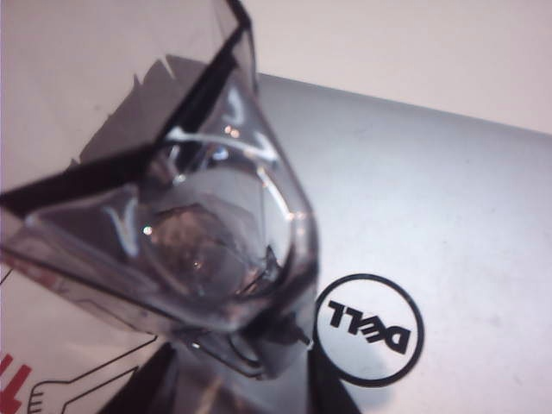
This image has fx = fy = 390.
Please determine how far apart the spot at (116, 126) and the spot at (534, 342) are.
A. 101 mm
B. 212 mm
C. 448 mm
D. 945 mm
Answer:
B.
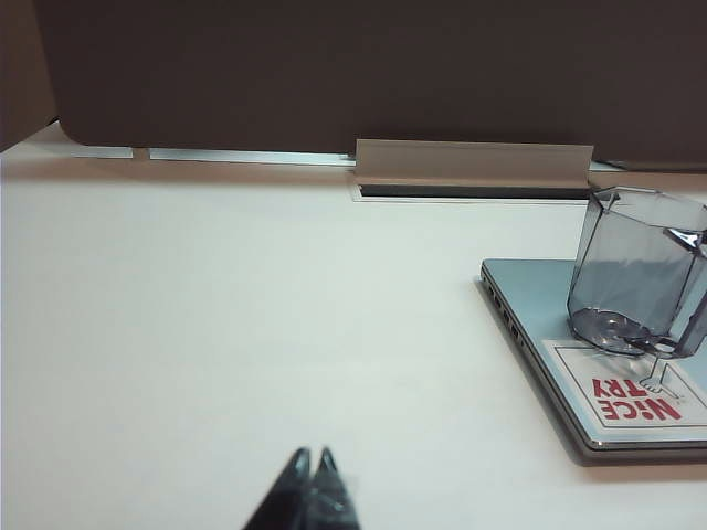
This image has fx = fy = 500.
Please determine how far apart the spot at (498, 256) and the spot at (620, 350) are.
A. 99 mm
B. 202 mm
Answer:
B.
